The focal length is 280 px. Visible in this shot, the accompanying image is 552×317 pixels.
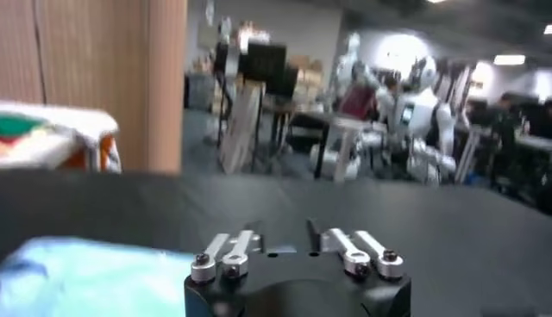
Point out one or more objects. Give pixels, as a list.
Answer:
- T-shirt [86, 281]

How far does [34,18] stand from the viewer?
4.357 ft

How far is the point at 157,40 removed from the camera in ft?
5.198

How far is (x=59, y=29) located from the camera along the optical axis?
4.490 ft

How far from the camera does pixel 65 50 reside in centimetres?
141.3

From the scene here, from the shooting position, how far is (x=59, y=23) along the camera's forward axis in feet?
4.458

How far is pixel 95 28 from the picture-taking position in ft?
4.691
